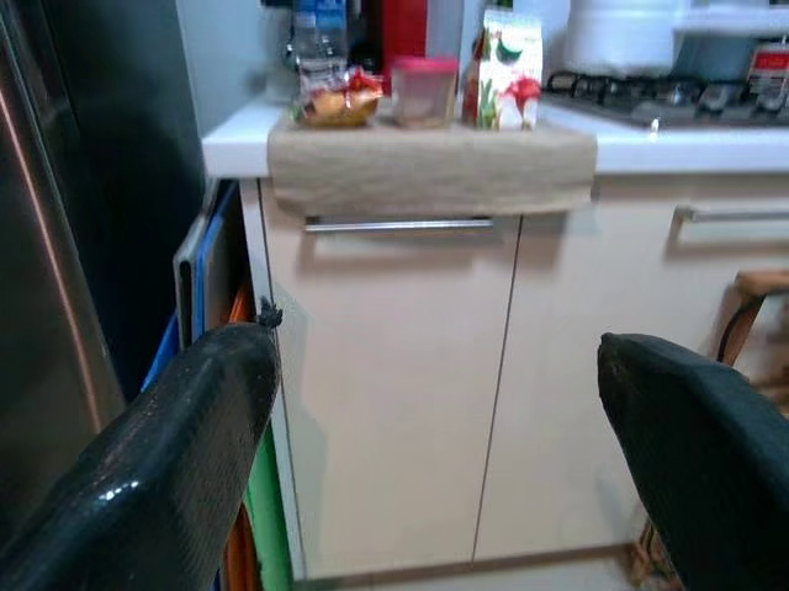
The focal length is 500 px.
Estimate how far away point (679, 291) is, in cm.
65.7
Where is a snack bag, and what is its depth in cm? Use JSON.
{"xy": [506, 70], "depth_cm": 54.6}
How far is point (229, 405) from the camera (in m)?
0.08
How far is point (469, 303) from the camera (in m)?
0.63
